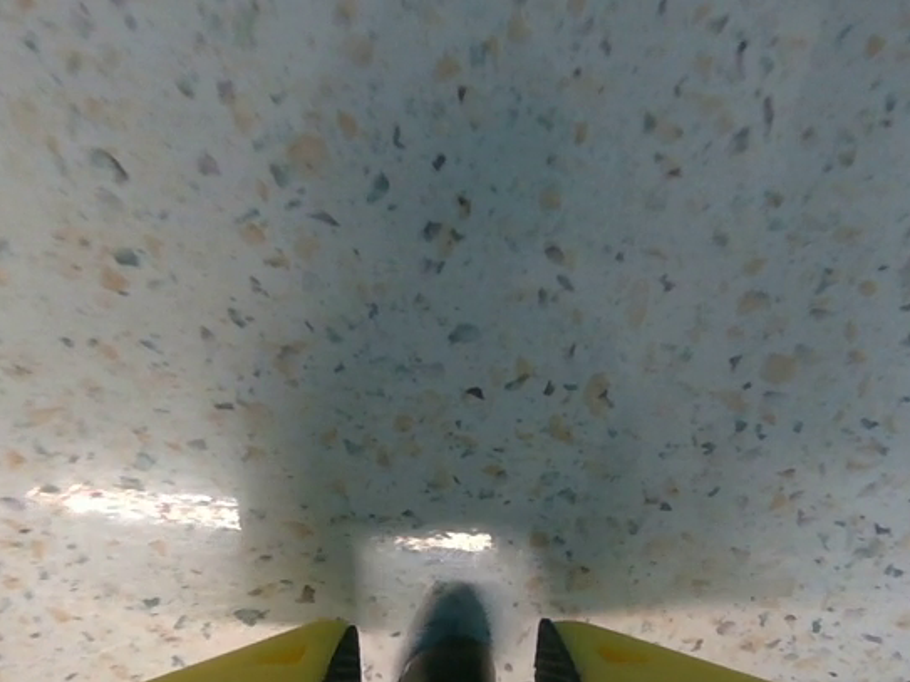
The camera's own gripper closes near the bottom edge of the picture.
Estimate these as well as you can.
In this image, the depth of the black earbud at x=449, y=667 is roughly 0.094 m.
